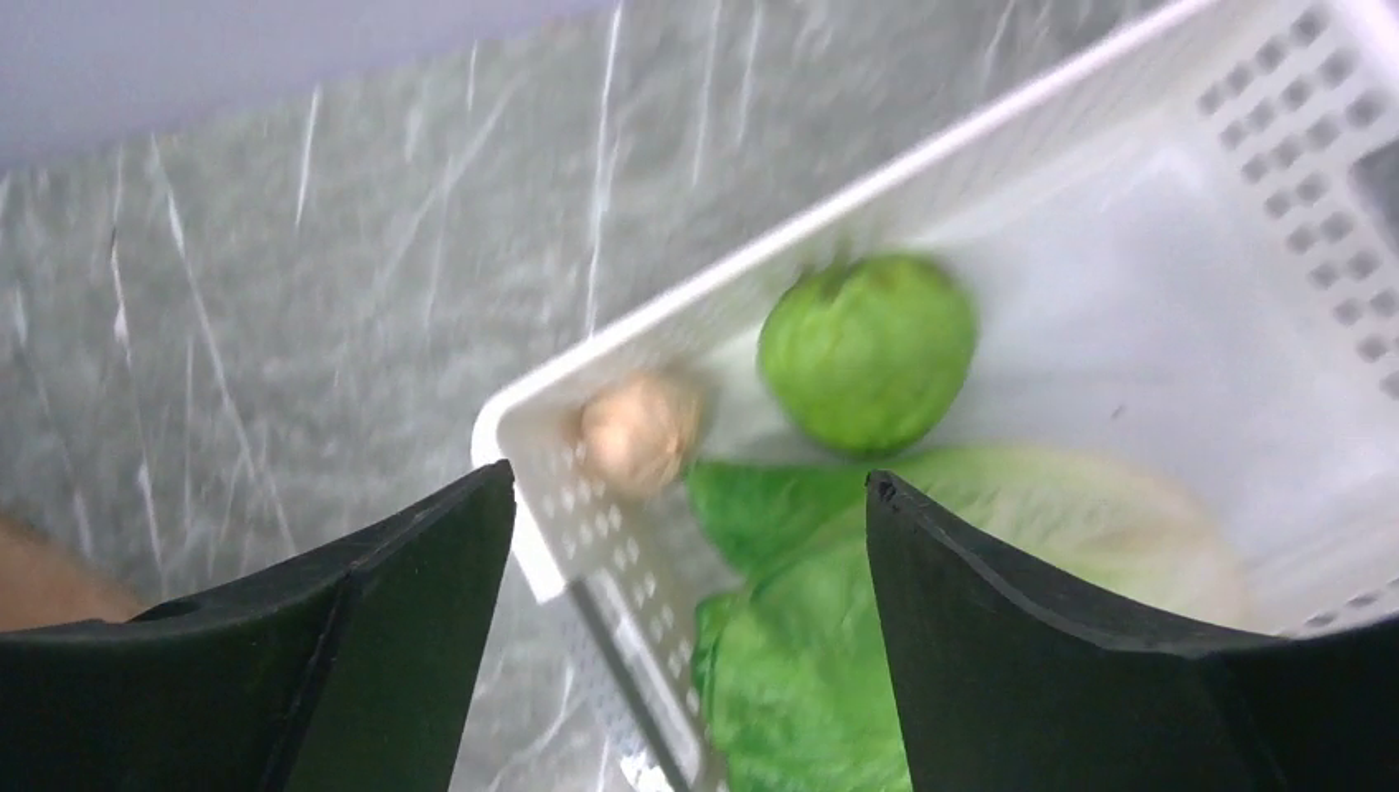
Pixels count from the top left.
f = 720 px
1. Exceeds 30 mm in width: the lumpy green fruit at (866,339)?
yes
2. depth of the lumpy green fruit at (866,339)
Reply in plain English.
The range from the camera to the lumpy green fruit at (866,339) is 227 mm.
